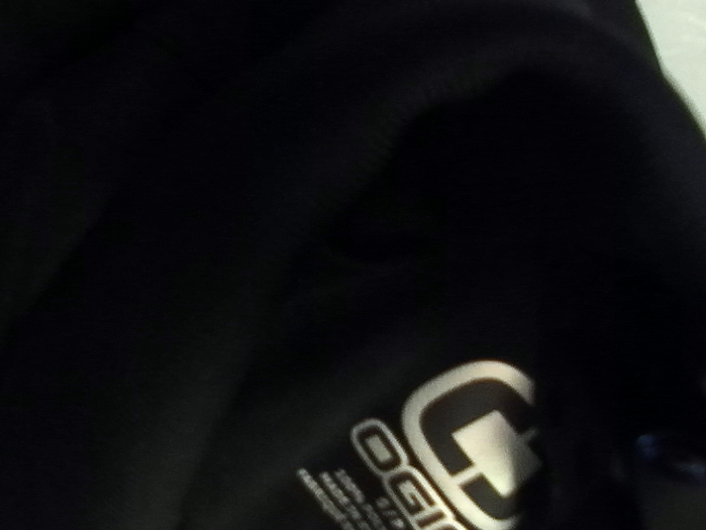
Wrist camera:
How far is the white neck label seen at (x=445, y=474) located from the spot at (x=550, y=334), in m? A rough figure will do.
0.02 m.

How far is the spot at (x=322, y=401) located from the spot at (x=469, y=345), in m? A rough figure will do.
0.02 m.

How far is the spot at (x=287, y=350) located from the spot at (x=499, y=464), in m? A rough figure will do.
0.03 m.

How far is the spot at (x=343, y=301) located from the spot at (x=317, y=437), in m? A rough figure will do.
0.02 m.

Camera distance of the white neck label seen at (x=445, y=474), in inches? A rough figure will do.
6 in.

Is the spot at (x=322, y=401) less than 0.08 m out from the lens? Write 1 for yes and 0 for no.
0

